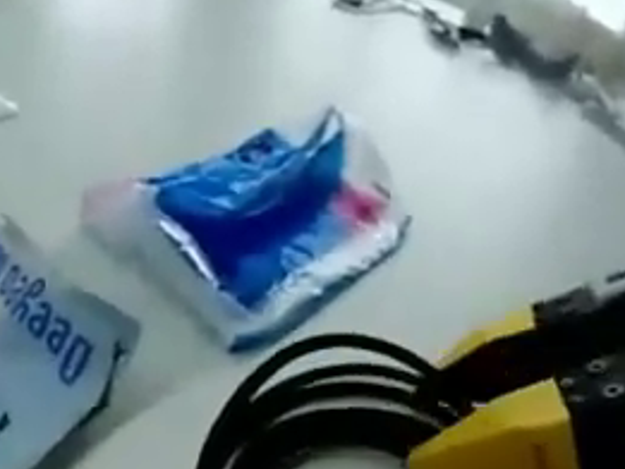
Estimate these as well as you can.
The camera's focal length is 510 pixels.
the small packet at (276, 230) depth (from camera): 22 centimeters.
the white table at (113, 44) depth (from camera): 46 centimeters.
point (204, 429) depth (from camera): 15 centimeters.
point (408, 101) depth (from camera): 46 centimeters.
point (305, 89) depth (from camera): 42 centimeters.
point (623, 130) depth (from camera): 76 centimeters.
